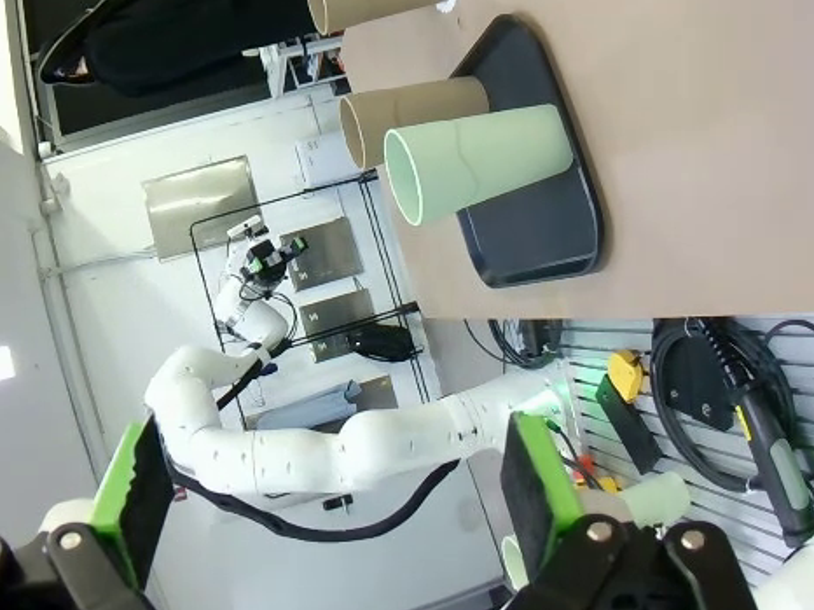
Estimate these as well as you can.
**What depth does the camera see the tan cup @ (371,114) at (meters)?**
0.654 meters

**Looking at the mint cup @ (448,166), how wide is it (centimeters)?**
7.0 centimeters

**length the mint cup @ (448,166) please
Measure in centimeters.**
16.9 centimeters

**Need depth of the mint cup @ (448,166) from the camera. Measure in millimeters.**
510 millimeters

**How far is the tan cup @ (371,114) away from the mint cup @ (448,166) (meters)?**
0.169 meters

